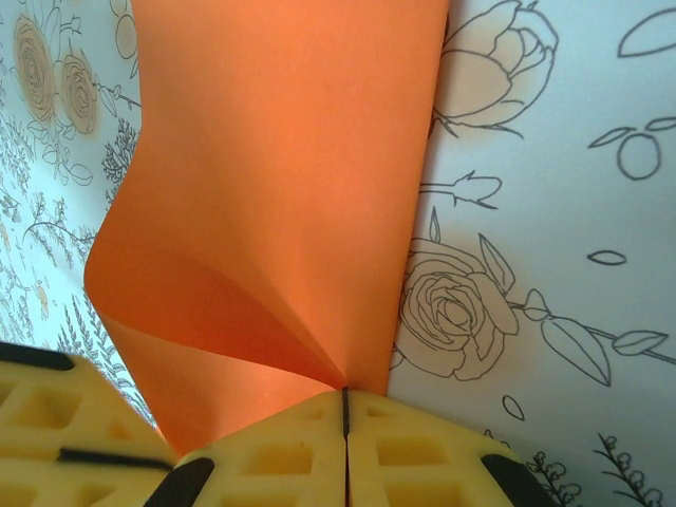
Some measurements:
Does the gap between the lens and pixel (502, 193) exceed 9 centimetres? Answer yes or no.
no
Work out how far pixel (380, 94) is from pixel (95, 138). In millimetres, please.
My estimate is 121 millimetres.
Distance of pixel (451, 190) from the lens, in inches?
2.7 inches.
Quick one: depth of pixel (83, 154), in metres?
Its depth is about 0.154 metres.
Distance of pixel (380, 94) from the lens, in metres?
0.070 metres or so.
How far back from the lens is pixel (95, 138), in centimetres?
The depth is 14.5 centimetres.
